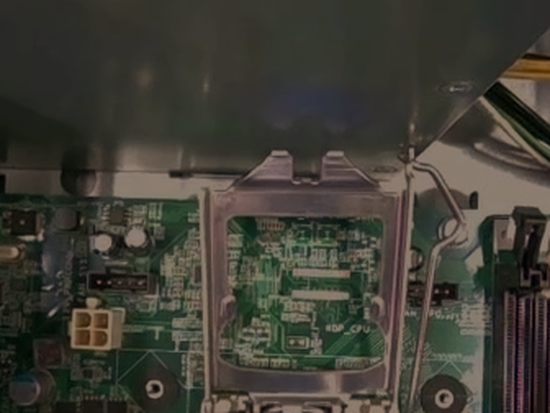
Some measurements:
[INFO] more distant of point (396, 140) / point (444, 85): point (396, 140)
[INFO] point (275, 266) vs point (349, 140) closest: point (349, 140)
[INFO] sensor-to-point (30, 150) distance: 16 cm
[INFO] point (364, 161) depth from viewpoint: 16 cm
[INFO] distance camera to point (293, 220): 17 cm
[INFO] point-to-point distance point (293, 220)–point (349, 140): 4 cm
